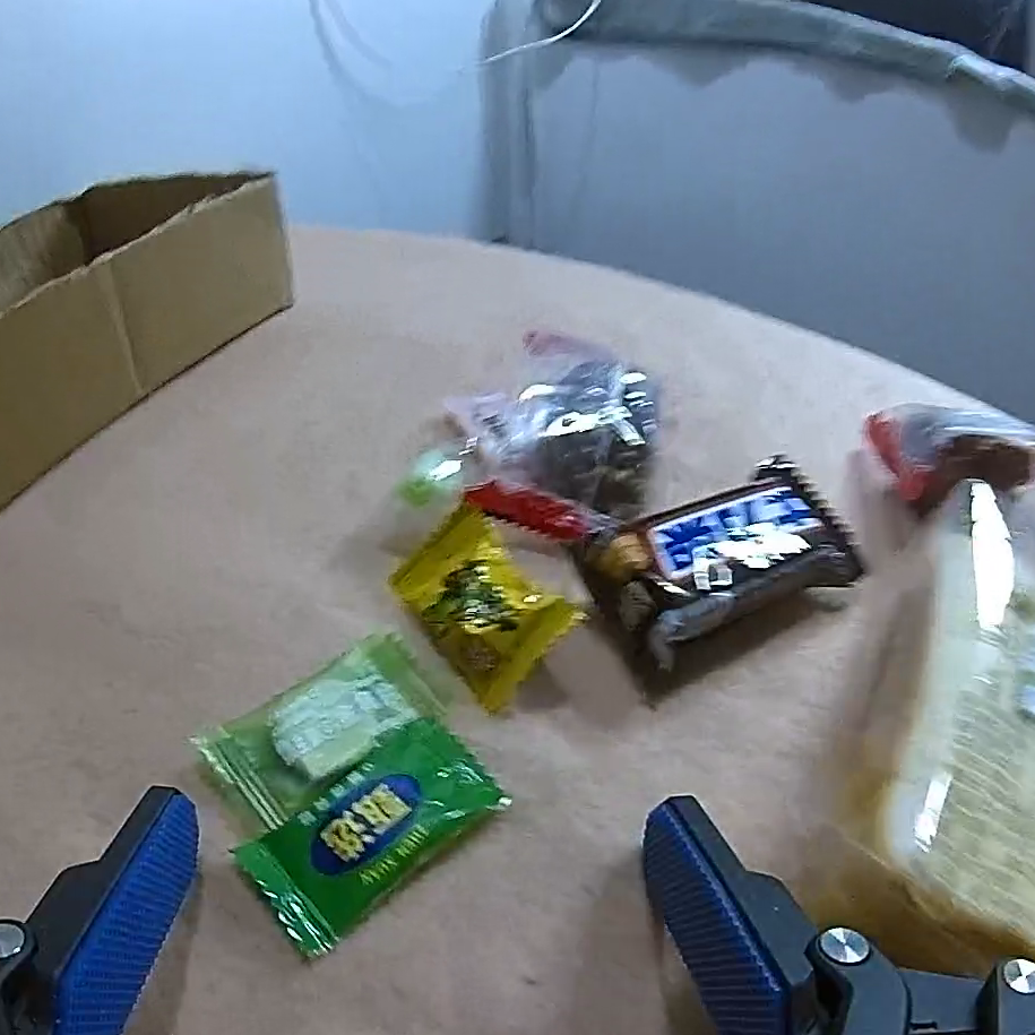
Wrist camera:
Q: Suppose the image is a map with north at the top. Is the yellow packet at pixel (x=489, y=620) north of the green packet at pixel (x=420, y=793)?
Options: yes | no
A: yes
Q: Tapping the dark snack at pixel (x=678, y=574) on its left edge sends it which way, away from the centre or toward the centre of the image?
Options: toward the centre | away from the centre
A: away from the centre
Q: Suppose the green packet at pixel (x=420, y=793) is pushed on its left side, camera view. Does it slide toward the dark snack?
Options: yes | no
A: yes
